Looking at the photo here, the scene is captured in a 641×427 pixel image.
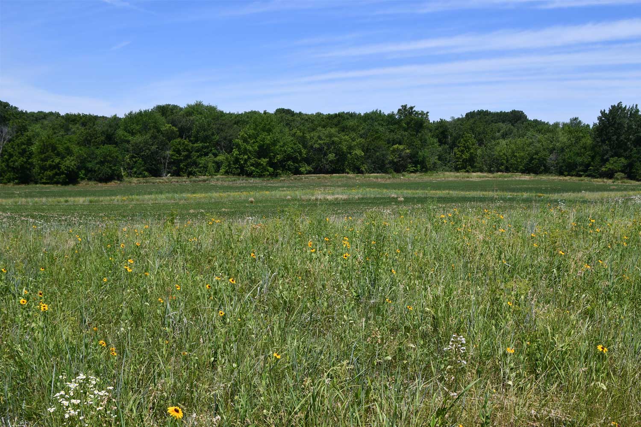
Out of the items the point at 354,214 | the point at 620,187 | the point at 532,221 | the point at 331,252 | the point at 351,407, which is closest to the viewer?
the point at 351,407

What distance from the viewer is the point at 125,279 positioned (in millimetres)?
5621

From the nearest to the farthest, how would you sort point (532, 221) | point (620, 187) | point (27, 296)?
point (27, 296)
point (532, 221)
point (620, 187)

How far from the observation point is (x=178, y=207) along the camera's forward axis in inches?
1302

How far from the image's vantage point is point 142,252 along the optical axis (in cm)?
705

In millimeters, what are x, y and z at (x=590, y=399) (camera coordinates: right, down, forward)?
(2000, 1377, 3365)

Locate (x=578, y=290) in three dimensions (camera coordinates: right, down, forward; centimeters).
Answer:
(318, 94, 559)

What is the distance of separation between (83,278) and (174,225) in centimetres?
566

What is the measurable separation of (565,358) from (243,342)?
266 cm

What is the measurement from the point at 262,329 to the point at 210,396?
3.27 feet

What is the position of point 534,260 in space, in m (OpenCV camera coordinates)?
(3.19, 0.70, 6.77)

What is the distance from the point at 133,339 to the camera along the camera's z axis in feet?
13.1

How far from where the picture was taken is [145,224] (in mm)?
13062

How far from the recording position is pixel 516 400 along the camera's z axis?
129 inches

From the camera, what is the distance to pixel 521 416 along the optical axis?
10.4 feet

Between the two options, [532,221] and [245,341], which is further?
[532,221]

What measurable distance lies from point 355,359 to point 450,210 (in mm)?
12951

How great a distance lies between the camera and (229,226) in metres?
10.1

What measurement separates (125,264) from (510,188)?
60942mm

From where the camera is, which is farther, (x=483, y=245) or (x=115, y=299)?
(x=483, y=245)

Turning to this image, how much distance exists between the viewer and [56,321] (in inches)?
162

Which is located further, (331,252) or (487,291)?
(331,252)

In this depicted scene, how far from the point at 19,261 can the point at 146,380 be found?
4.28m
